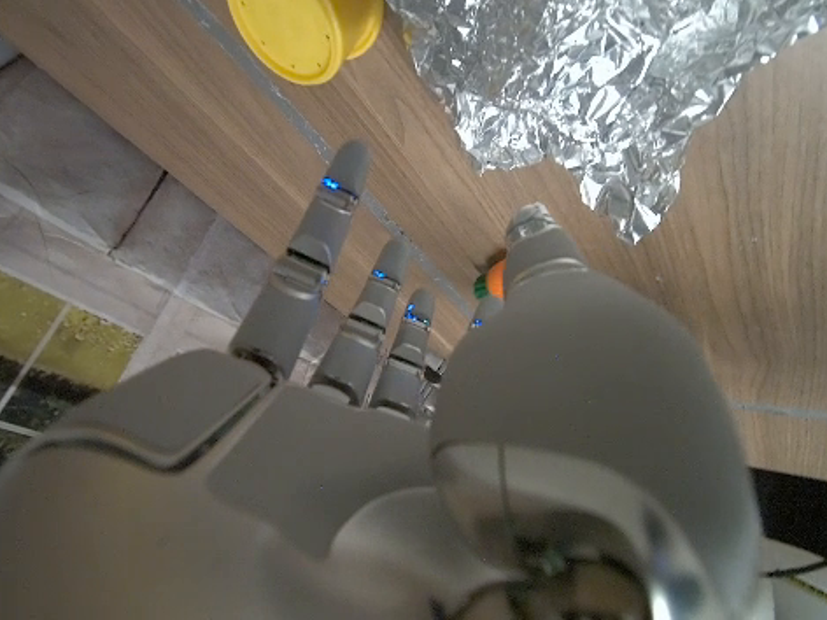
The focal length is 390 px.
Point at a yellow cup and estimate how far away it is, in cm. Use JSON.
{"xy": [309, 30], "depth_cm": 21.3}
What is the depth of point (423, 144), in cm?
31.0
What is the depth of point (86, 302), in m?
0.438
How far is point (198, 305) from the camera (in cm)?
51.7
